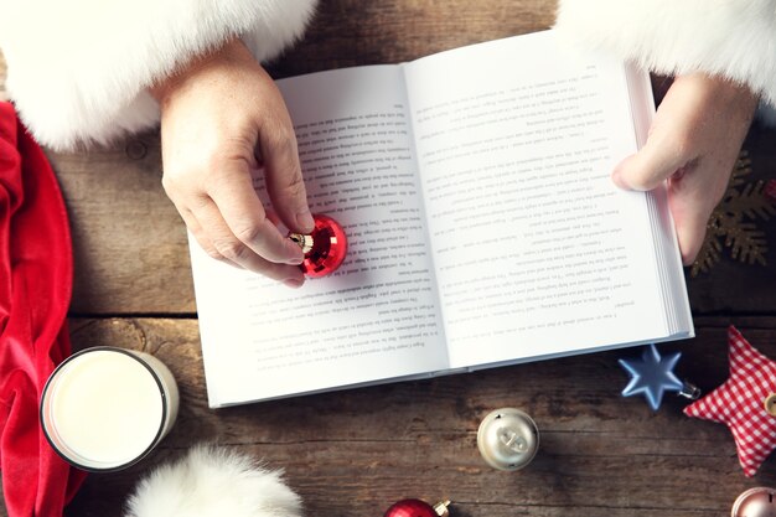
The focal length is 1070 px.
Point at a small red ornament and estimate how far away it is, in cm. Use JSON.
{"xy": [321, 247], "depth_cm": 68.4}
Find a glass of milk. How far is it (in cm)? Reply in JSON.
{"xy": [108, 407], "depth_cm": 68.9}
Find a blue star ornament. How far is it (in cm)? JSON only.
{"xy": [652, 376], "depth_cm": 69.6}
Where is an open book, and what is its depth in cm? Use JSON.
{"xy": [455, 225], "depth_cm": 69.2}
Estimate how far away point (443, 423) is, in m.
0.718
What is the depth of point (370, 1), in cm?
73.3
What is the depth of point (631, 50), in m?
0.646
